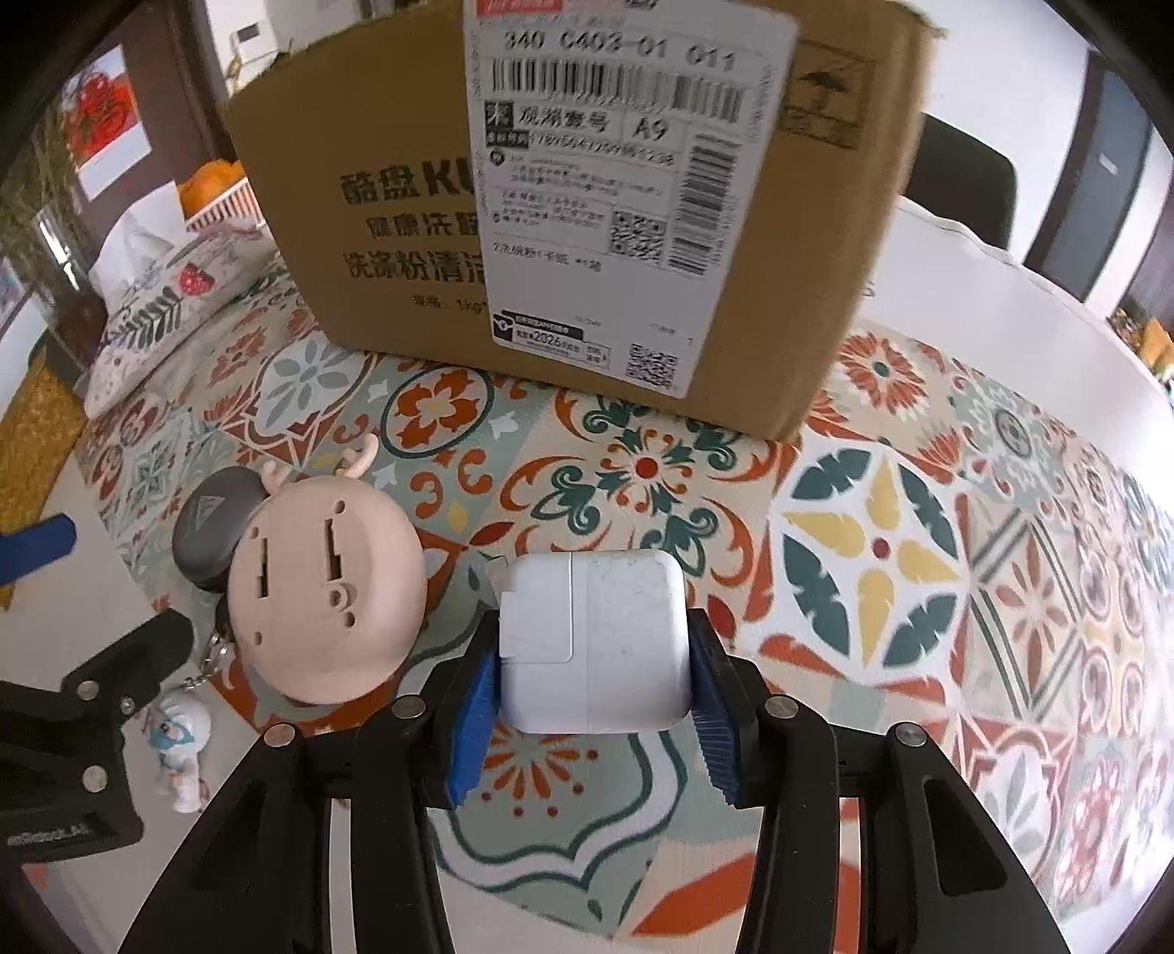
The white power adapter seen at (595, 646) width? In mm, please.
about 43 millimeters

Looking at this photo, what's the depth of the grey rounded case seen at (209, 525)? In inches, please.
about 5.0 inches

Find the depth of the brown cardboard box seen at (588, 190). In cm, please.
about 9.7 centimeters

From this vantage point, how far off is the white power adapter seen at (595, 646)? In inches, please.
about 3.8 inches

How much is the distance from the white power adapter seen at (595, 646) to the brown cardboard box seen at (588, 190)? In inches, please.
about 4.4 inches

